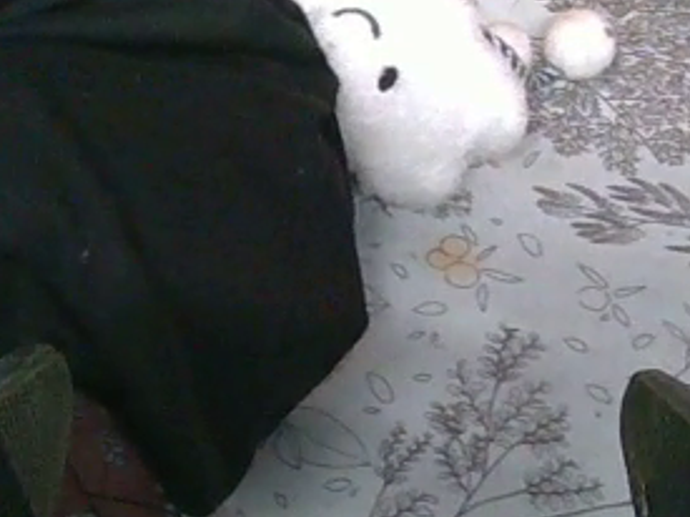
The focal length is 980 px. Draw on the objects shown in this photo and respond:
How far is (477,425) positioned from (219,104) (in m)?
0.103

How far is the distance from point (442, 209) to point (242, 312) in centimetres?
9.6

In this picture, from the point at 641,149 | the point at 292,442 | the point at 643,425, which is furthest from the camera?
the point at 641,149

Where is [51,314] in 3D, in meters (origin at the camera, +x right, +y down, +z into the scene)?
(-0.060, 0.012, 0.200)

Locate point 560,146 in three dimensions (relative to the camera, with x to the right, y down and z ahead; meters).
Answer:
(0.066, -0.034, 0.298)

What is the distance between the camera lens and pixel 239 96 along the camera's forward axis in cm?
22.4

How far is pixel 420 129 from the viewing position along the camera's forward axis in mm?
267

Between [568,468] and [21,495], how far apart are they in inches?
5.80

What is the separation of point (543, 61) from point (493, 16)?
0.026 meters

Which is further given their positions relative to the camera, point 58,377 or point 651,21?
point 651,21

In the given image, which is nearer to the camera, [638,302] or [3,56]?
[3,56]

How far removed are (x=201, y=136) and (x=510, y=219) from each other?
0.350ft

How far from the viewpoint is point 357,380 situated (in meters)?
0.260

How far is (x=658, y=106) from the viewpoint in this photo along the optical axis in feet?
1.002

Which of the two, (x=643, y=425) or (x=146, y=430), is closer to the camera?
(x=643, y=425)

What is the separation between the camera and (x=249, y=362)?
21.6 cm

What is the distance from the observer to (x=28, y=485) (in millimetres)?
137

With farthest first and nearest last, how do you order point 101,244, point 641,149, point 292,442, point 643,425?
point 641,149 → point 292,442 → point 101,244 → point 643,425

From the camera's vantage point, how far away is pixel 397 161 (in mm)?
272

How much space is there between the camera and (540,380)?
0.256 metres

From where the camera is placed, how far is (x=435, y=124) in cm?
26.7

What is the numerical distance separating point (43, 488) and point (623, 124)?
0.218 meters

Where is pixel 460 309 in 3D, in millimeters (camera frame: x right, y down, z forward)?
(32, 14, 270)
